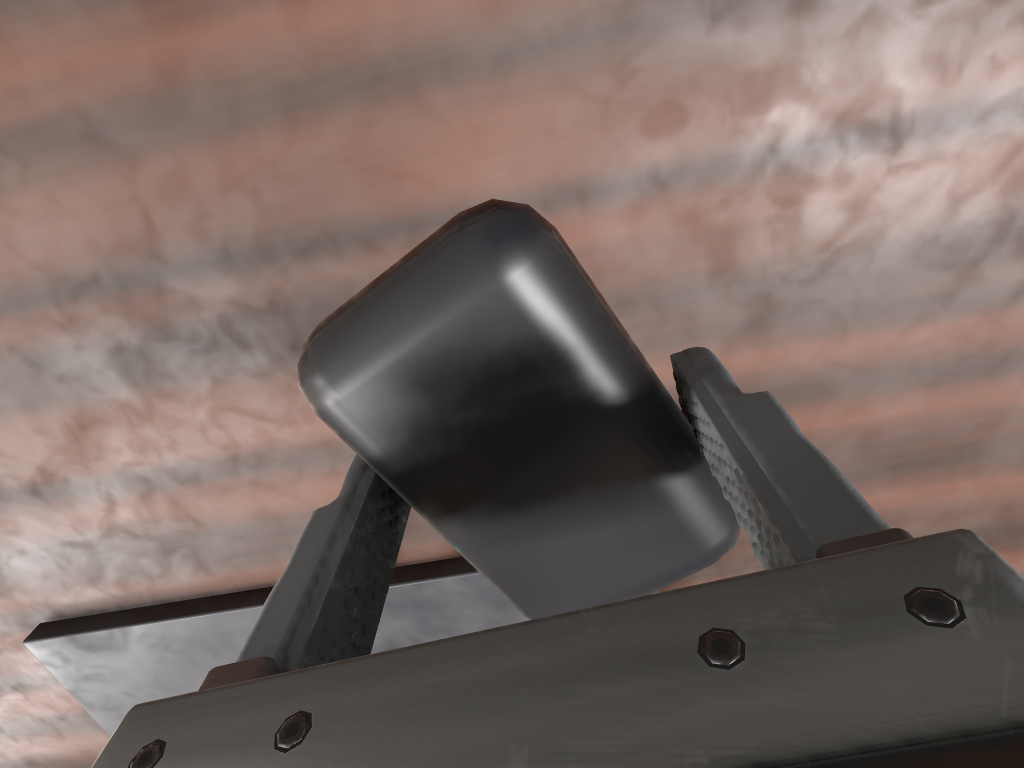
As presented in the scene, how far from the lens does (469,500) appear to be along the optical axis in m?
0.129

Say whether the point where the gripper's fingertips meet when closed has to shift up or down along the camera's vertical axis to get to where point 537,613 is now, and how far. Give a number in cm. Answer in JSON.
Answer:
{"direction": "down", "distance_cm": 5.2}

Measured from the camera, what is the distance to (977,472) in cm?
33.3

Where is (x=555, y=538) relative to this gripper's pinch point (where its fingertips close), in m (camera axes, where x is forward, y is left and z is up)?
(-0.020, -0.004, -0.027)

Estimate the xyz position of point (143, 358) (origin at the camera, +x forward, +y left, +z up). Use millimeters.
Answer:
(305, 210, 15)

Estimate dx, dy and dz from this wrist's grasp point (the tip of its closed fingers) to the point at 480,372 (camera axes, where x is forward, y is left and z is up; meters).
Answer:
(-0.040, 0.013, 0.014)

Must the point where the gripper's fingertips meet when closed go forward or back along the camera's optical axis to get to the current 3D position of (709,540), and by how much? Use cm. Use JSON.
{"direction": "back", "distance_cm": 1.9}

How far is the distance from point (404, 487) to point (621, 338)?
2.46 inches

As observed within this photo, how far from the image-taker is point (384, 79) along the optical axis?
0.790 feet

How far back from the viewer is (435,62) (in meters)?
0.237

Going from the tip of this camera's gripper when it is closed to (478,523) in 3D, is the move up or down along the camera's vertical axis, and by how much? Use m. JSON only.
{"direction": "down", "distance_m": 0.023}

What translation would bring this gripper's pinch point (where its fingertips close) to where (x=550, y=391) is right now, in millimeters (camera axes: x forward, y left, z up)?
(-38, -2, 10)

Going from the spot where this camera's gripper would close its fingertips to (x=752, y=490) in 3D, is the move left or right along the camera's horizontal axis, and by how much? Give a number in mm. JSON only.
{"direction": "right", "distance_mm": 35}

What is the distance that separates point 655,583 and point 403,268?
4.04 inches

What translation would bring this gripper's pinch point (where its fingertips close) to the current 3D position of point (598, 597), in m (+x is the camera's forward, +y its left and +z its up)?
(-0.010, -0.017, -0.046)

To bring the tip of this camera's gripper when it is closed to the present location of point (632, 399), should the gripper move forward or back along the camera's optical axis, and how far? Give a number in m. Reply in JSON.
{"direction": "back", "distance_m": 0.035}

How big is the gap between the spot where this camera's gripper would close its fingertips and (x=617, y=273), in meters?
0.151

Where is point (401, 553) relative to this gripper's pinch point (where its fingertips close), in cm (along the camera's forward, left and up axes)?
(21.6, 8.3, -10.6)

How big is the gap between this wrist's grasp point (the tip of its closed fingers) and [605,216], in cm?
15.2

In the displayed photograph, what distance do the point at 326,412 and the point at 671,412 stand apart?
3.15 inches
